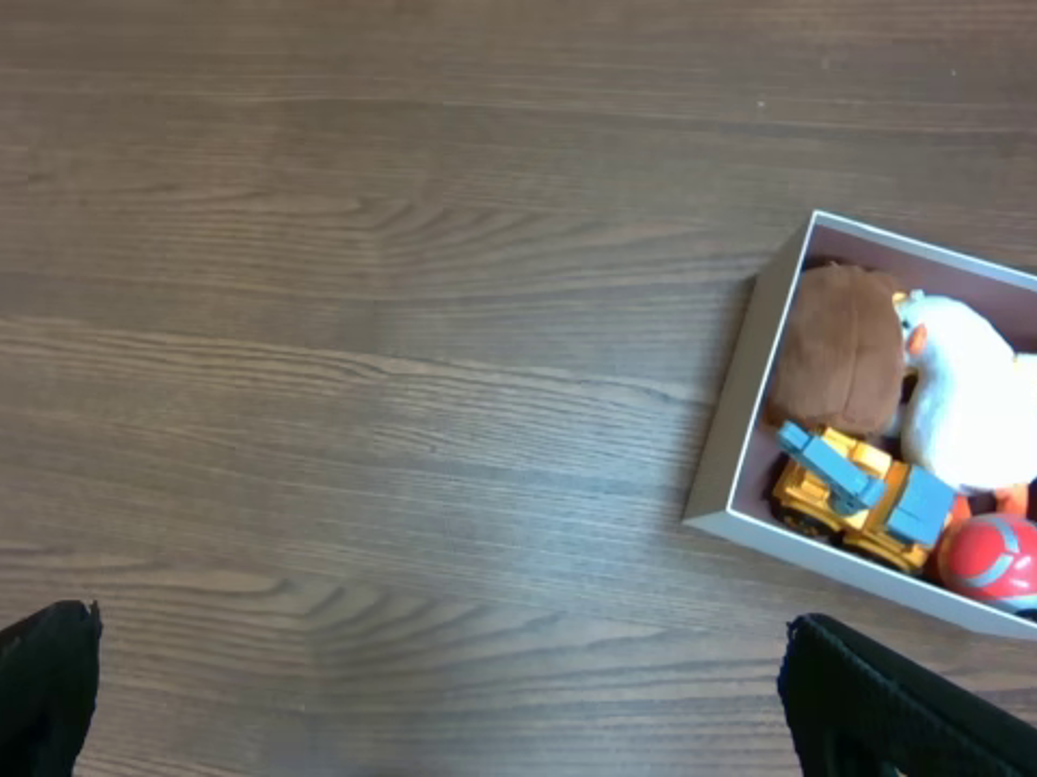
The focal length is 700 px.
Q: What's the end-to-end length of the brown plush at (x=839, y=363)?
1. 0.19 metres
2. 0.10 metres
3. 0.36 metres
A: 2.
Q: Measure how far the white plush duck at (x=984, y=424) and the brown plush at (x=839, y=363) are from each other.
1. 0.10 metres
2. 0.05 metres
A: 1.
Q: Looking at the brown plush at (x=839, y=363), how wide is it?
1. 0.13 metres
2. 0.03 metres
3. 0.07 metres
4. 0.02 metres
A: 3.
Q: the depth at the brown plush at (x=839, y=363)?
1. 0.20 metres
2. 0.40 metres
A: 2.
